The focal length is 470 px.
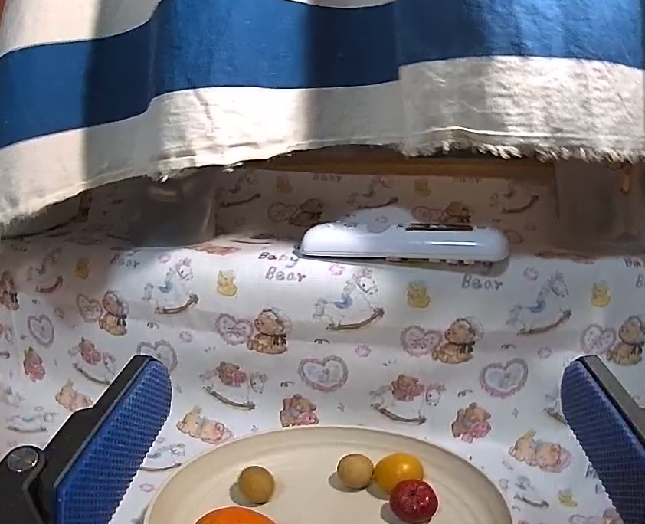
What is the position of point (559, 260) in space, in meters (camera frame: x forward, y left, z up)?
(0.295, -0.163, -0.001)

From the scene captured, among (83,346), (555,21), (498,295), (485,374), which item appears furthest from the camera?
(83,346)

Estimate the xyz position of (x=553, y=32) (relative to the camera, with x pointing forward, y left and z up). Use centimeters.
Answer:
(21.0, -12.4, 12.3)

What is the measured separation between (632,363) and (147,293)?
0.366 m

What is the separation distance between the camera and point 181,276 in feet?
1.095

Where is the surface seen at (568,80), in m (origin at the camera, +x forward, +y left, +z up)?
(0.215, -0.132, 0.097)

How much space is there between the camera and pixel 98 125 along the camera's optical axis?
30.1 centimetres

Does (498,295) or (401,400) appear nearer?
(498,295)

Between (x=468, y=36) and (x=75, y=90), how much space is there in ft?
0.857

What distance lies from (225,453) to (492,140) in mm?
253

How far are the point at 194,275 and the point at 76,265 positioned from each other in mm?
112

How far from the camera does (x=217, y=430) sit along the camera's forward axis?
35.4cm

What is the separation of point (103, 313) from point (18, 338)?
4.99 inches

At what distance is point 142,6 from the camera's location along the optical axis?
27.7cm

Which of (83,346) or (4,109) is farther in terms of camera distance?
(83,346)

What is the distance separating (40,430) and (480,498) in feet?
1.109

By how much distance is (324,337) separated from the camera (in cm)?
32.7

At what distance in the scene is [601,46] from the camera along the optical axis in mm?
206

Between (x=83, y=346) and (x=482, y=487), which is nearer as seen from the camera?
(x=482, y=487)

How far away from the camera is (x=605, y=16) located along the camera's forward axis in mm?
202

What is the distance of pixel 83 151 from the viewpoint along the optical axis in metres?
0.297

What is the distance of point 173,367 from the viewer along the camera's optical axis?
13.96 inches

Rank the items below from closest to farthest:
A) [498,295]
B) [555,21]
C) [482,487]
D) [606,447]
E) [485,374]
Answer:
[606,447], [555,21], [482,487], [498,295], [485,374]
